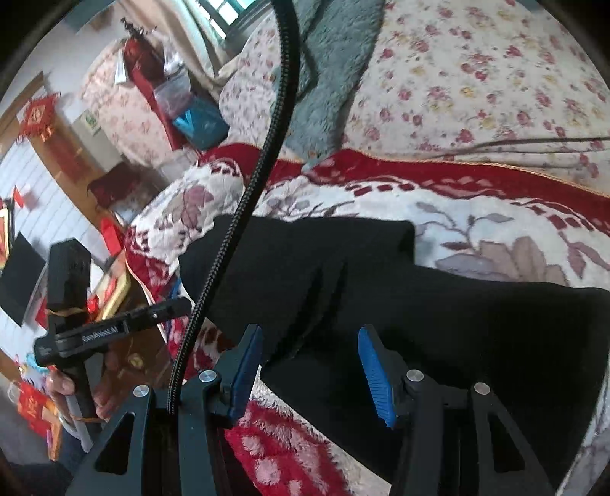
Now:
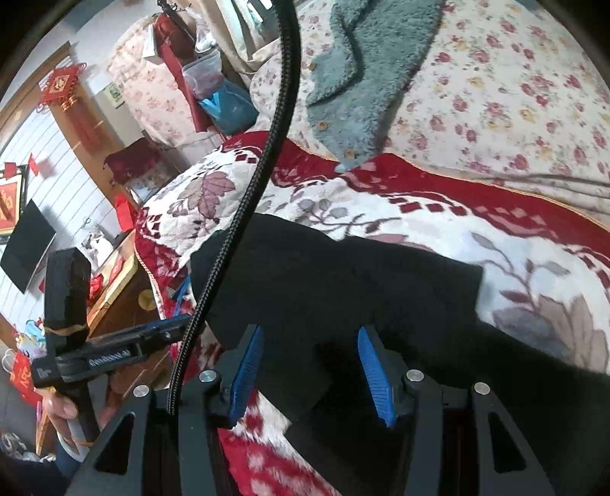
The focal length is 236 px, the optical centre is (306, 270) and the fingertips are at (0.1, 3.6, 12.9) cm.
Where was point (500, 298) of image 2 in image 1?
[441, 249]
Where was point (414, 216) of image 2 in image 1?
[366, 197]
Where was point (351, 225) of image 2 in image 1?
[312, 213]
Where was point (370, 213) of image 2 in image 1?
[328, 201]
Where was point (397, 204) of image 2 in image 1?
[352, 190]
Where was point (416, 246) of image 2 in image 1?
[364, 219]
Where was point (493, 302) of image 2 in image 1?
[435, 254]
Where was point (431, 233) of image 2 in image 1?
[379, 209]
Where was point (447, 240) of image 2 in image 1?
[393, 212]
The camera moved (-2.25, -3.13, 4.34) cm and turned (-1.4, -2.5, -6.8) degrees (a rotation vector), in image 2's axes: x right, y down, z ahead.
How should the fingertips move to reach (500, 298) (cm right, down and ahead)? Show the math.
In image 1: (441, 249)
Lens distortion: too large to triangulate
Estimated depth ≈ 14.3 cm
Right of the camera ≈ 15.8 cm
Down from the camera ≈ 2.2 cm
From the fingertips = (right, down, depth) - fingertips = (15.8, 2.2, 14.3) - (0.1, 3.6, 12.9) = (15.7, -1.4, 1.4) cm
Between the fingers? no
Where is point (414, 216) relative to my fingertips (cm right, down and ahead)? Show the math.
In image 1: (366, 197)
Lens distortion: too large to triangulate
Estimated depth ≈ 25.9 cm
Right of the camera ≈ 13.0 cm
Down from the camera ≈ -6.6 cm
From the fingertips = (right, down, depth) - fingertips = (13.0, -6.6, 25.9) - (0.1, 3.6, 12.9) = (12.9, -10.2, 13.0) cm
Between the fingers? no
